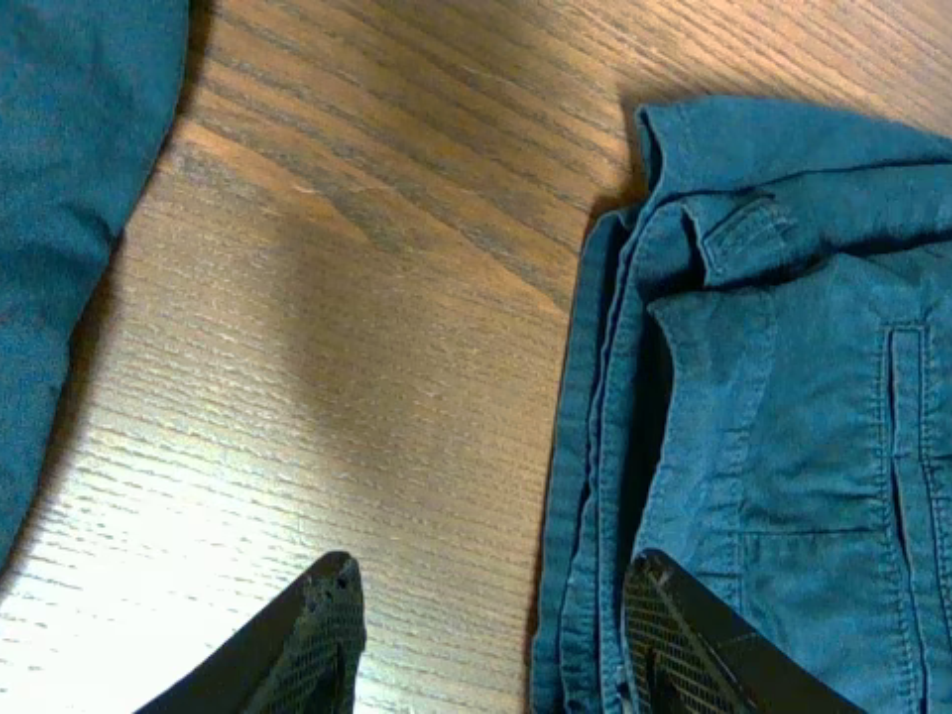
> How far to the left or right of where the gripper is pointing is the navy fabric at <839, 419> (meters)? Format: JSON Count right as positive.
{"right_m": 0.127}
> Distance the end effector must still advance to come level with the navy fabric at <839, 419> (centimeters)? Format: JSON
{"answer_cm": 13.1}
